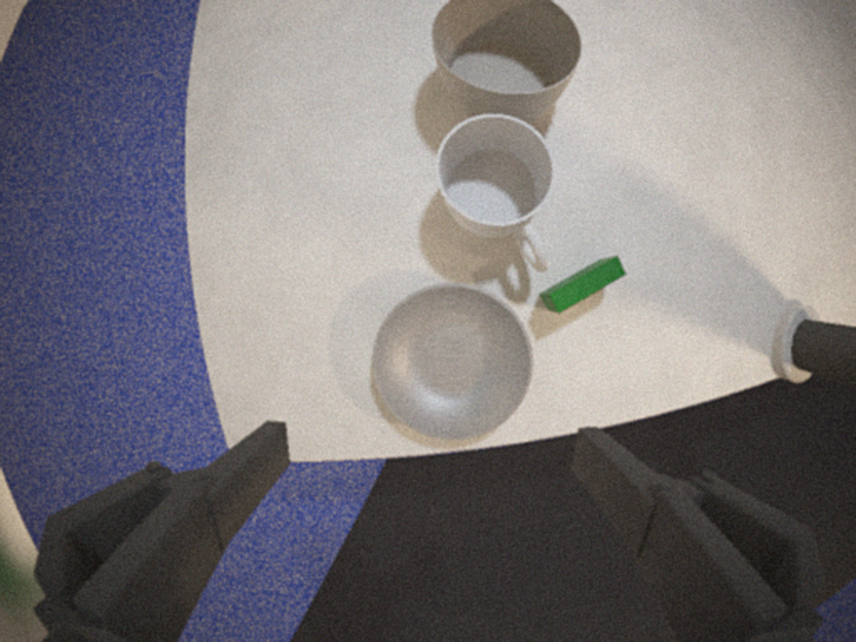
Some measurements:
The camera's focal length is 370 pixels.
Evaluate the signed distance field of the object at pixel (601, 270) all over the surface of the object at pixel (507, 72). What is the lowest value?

0.135 m

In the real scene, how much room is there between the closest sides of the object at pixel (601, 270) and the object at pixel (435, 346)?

0.027 m

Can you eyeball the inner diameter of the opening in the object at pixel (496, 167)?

0.082 m

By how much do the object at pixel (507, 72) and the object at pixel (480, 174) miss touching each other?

0.015 m

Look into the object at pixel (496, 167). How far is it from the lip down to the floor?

0.068 m

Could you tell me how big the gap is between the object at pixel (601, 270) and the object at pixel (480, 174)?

0.016 m

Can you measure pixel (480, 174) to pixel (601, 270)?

0.134 m

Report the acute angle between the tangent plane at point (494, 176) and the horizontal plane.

0°

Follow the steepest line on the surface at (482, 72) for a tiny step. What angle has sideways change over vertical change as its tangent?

90°

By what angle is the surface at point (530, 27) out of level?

84°

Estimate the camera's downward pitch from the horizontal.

81°

